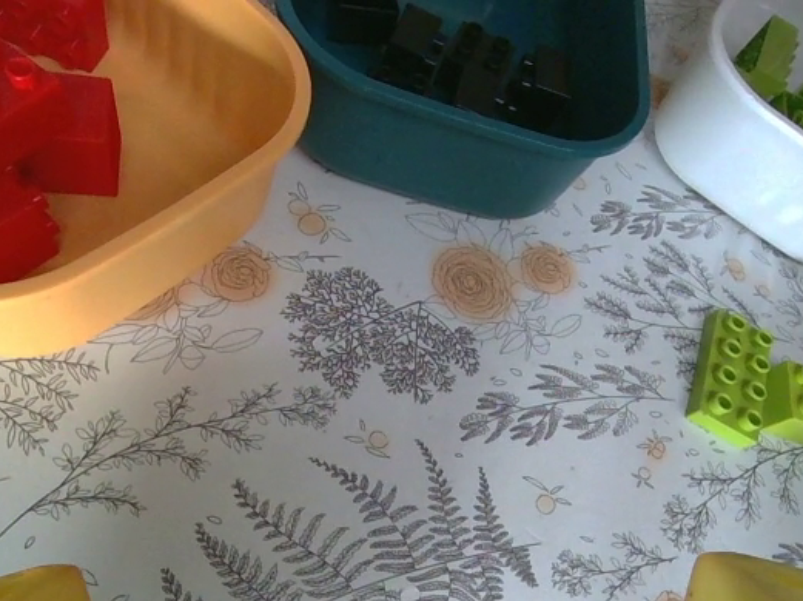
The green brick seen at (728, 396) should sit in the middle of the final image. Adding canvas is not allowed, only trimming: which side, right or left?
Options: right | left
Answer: left
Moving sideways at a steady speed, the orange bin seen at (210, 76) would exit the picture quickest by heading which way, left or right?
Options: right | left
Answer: left
